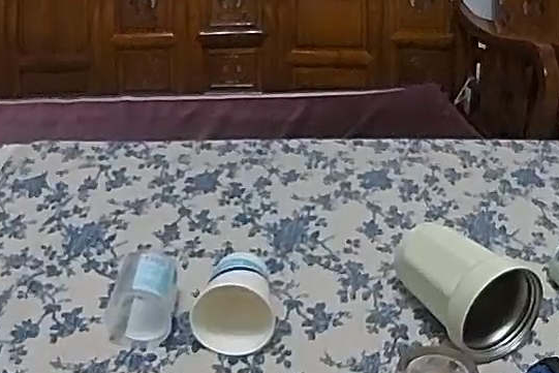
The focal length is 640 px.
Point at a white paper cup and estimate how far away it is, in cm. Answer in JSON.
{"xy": [235, 310], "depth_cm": 52.3}
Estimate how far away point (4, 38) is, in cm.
154.4
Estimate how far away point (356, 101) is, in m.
1.474
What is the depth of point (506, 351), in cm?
52.2
